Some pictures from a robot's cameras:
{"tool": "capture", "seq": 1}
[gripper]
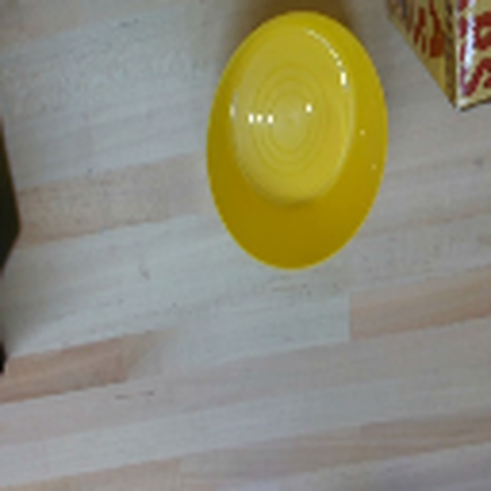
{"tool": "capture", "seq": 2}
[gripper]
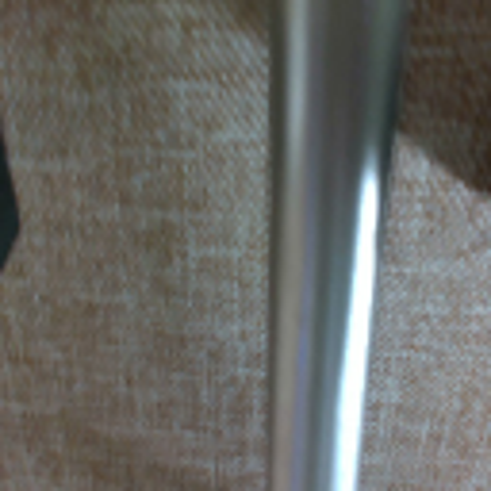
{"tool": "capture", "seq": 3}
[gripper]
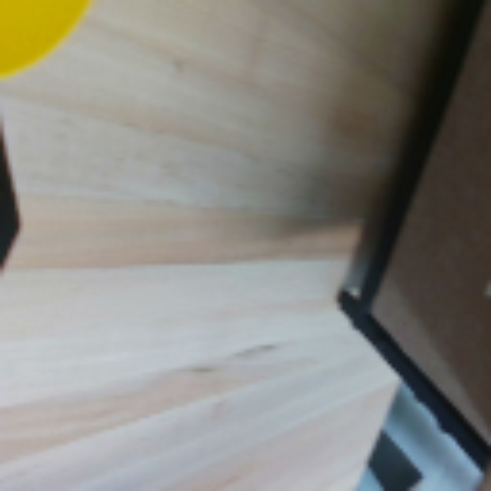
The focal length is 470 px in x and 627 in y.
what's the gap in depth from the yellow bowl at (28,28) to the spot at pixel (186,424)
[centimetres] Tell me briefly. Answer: Roughly 23.6 cm.
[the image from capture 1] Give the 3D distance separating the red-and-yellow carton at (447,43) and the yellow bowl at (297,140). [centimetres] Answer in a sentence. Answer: That's roughly 14.3 cm.
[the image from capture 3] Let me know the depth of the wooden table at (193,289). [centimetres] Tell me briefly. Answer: 37.5 cm, roughly.
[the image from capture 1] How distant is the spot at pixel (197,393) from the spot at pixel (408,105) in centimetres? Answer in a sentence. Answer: I'd say 25.3 cm.
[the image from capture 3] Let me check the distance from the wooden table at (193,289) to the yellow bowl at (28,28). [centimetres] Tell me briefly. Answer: About 20.5 cm, straight-line.
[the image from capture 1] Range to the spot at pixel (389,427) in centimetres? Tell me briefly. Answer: Around 44.4 cm.
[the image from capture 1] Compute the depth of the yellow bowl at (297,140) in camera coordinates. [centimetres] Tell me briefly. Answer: Looks like 34.6 cm.
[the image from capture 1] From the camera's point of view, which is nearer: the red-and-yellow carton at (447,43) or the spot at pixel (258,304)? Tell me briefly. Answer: the red-and-yellow carton at (447,43)
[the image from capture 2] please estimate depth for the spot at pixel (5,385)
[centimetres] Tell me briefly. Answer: Roughly 9.1 cm.
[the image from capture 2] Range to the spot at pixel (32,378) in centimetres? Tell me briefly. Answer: 8.9 cm, roughly.
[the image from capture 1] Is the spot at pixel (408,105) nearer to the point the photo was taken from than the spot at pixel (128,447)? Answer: yes
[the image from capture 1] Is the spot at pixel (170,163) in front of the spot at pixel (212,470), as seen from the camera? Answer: yes
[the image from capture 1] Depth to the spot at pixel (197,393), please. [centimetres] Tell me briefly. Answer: 43.0 cm from the camera.
